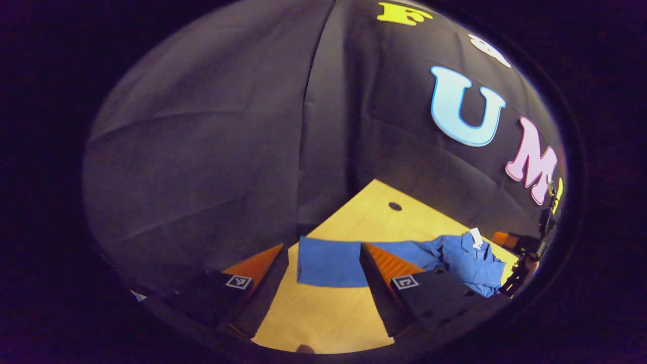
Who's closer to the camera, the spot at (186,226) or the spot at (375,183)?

the spot at (186,226)

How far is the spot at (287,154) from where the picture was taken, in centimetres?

59.9 centimetres

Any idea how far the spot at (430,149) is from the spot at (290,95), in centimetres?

56.3 centimetres

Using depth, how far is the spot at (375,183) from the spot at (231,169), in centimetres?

54.4 centimetres

